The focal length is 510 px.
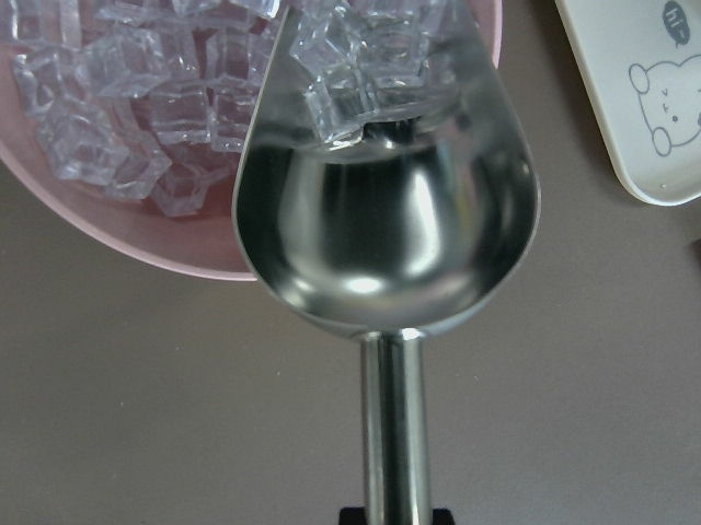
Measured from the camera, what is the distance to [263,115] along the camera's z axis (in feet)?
0.469

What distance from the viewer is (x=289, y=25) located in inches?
6.11

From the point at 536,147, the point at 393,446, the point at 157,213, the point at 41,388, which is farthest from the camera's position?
the point at 536,147

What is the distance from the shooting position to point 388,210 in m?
0.128

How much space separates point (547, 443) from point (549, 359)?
0.051 meters

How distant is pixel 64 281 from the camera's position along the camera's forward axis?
26.5cm

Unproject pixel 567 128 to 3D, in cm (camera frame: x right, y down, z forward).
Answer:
(13.1, -8.0, 30.7)

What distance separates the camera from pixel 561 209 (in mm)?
307

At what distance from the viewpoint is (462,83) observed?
0.145 metres

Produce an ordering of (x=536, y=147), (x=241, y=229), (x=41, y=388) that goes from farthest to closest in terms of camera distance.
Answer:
1. (x=536, y=147)
2. (x=41, y=388)
3. (x=241, y=229)

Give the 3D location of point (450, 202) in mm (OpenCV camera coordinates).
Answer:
(25, -15, 129)

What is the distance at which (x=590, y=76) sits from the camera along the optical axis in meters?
0.302

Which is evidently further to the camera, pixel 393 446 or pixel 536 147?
pixel 536 147

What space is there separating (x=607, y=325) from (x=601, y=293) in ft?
0.066

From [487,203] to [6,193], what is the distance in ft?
0.821

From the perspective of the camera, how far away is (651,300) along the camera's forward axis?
12.47 inches

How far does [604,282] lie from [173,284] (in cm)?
25.4

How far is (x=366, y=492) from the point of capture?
4.21 inches

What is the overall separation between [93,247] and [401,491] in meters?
0.226

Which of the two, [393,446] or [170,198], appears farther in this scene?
[170,198]

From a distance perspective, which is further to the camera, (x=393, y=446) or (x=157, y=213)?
(x=157, y=213)

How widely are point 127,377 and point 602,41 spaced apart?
33.9cm

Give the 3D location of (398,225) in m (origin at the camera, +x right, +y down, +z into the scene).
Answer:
(0.012, -0.009, 0.126)
